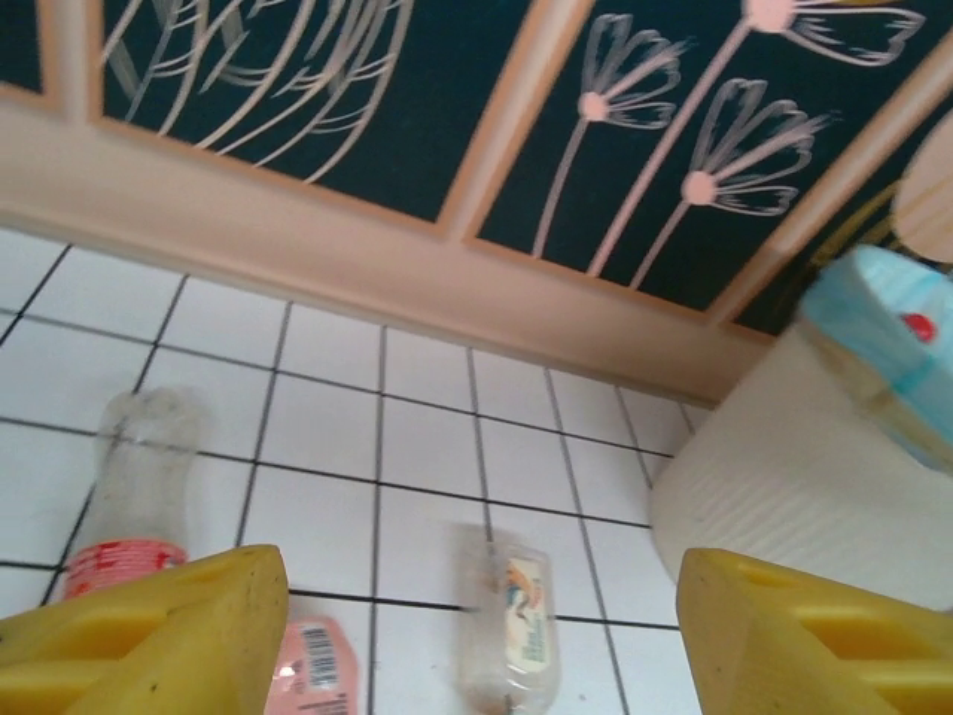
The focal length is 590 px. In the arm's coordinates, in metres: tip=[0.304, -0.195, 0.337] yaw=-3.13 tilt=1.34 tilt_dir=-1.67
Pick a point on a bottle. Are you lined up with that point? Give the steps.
Bottle: pixel (146, 440)
Going straight down, the gripper lands: below the picture
Offset right in the picture ~ -0.121 m
Offset up in the picture ~ 0.240 m
Picture right, in the arm's axes = (cos(yaw), sin(yaw)) = (cos(-3.13), sin(-3.13)) = (-1.000, -0.012)
Picture up, in the arm's axes = (-sin(yaw), cos(yaw)) = (0.012, -1.000)
Move = offset right * picture right + offset up * picture up = -0.121 * (-1.000, -0.012) + 0.240 * (0.012, -1.000) = (0.124, -0.239) m
New position = tip + move = (0.304, -0.195) + (0.124, -0.239) = (0.428, -0.434) m
Distance to move = sqrt(0.124**2 + (-0.239)**2) = 0.269 m
Lined up (within 0.02 m)? 0.269 >= 0.02, so no
